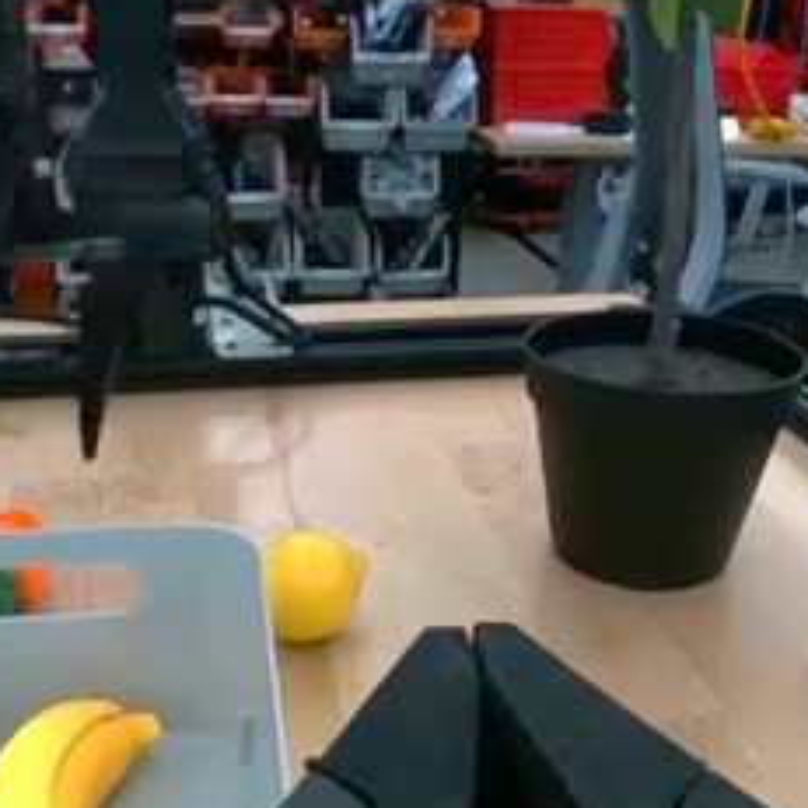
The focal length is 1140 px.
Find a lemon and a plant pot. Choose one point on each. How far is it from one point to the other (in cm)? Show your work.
Lemon: at (316, 564), depth ≈ 44.0 cm
Plant pot: at (655, 449), depth ≈ 45.4 cm
Offset across the image ≈ 14.3 cm
Depth offset = 45.4 - 44.0 = 1.4 cm
Straight-line distance = √(offset across the image² + depth offset²) = √(14.3² + 1.4²) = 14.4 cm
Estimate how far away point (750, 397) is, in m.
0.443
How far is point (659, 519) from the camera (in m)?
0.473
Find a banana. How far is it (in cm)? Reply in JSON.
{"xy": [64, 757], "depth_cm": 33.3}
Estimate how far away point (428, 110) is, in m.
2.359
